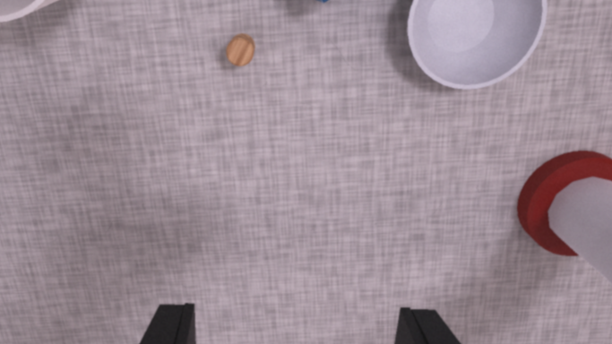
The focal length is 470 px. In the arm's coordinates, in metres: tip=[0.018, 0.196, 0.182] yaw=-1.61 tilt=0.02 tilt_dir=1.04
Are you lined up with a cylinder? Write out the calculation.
Cylinder: pixel (240, 49)
Going straight down, the gripper lands at: (278, 88)
Offset right in the image ≈ -0.028 m
Offset up in the image ≈ 0.033 m
Image right, in the arm's axes = (cos(yaw), sin(yaw)) = (cos(-1.61), sin(-1.61)) = (-0.039, -0.999)
Image up, in the arm's axes = (-sin(yaw), cos(yaw)) = (0.999, -0.039)
Move = offset right × image right + offset up × image up = -0.028 × (-0.039, -0.999) + 0.033 × (0.999, -0.039) = (0.034, 0.027) m
Target = tip + move = (0.018, 0.196) + (0.034, 0.027) = (0.052, 0.223) m
Distance to move = √(0.034² + 0.027²) = 0.043 m
Lined up (within 0.02 m)? 0.043 ≥ 0.02, so no
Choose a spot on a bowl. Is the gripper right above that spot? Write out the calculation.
Bowl: pixel (477, 18)
Going straight down, the gripper lands at: (278, 88)
Offset right in the image ≈ 0.144 m
Offset up in the image ≈ 0.058 m
Image right, in the arm's axes = (cos(yaw), sin(yaw)) = (cos(-1.61), sin(-1.61)) = (-0.039, -0.999)
Image up, in the arm's axes = (-sin(yaw), cos(yaw)) = (0.999, -0.039)
Move = offset right × image right + offset up × image up = 0.144 × (-0.039, -0.999) + 0.058 × (0.999, -0.039) = (0.052, -0.146) m
Target = tip + move = (0.018, 0.196) + (0.052, -0.146) = (0.070, 0.050) m
Distance to move = √(0.052² + (-0.146)²) = 0.155 m
Lined up (within 0.02 m)? 0.155 ≥ 0.02, so no
